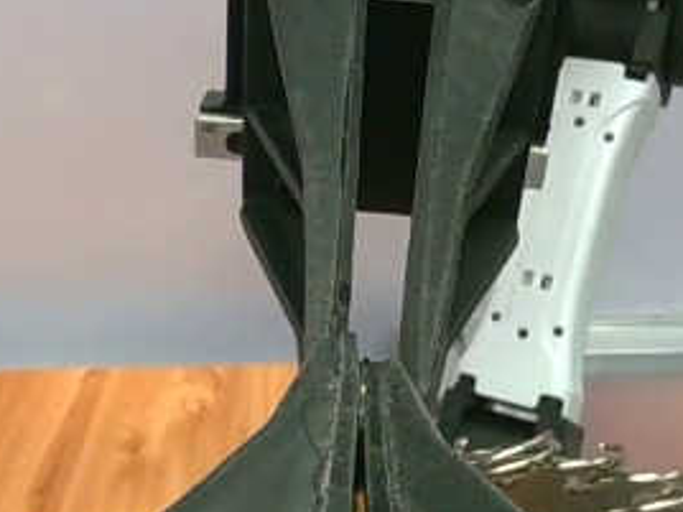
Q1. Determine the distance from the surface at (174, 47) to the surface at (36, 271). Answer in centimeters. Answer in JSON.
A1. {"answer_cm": 23.5}

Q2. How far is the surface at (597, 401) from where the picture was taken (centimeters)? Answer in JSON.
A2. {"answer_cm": 77.3}

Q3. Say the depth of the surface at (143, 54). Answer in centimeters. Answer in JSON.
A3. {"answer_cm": 76.3}

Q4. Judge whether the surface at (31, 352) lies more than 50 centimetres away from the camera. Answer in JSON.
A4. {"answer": true}

